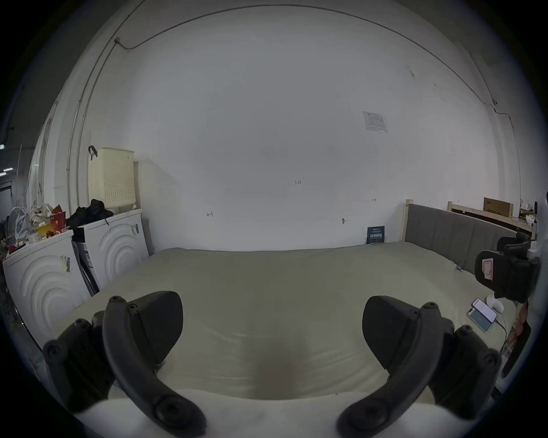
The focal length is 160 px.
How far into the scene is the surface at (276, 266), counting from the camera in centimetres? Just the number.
87.2
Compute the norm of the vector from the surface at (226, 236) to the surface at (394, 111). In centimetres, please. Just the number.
176.3
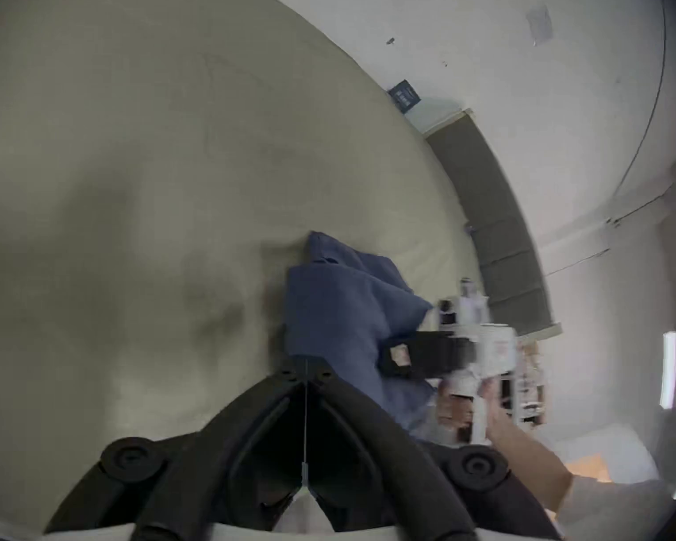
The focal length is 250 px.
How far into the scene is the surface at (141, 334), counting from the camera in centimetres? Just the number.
11.1
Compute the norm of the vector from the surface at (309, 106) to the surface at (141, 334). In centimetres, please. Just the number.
38.8
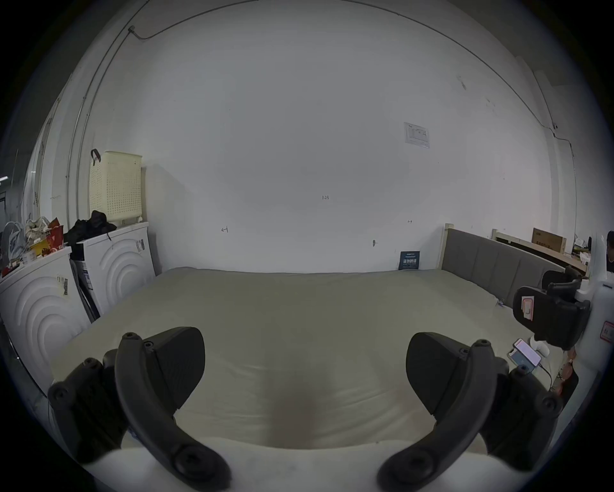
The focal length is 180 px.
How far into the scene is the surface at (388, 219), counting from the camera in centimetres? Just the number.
111.7
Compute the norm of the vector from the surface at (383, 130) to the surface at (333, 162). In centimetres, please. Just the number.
43.2
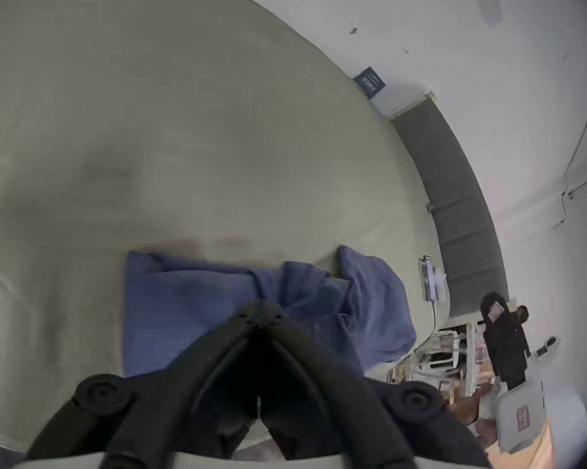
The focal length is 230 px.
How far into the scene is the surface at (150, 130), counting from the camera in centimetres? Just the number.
16.6
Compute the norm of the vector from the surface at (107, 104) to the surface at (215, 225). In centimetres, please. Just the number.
15.8
